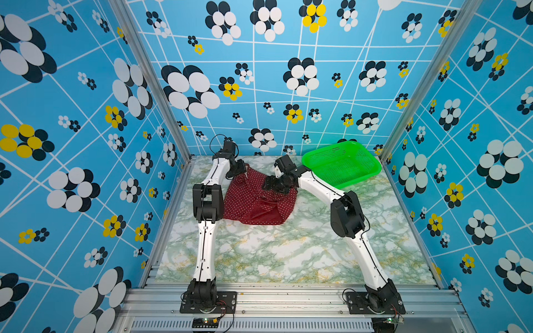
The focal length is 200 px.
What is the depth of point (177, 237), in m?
0.920
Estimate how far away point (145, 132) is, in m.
0.871
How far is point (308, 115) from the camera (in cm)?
105.8
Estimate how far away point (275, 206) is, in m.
0.992
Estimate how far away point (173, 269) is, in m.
0.834
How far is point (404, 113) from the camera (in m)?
1.024
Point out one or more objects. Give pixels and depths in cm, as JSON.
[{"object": "green plastic basket", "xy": [341, 164], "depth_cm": 118.6}]
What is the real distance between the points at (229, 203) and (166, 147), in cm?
44.3
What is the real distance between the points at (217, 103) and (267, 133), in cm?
30.6
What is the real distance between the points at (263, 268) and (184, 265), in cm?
32.5
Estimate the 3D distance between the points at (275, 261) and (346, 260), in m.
0.293
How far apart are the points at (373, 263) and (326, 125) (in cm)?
72.3
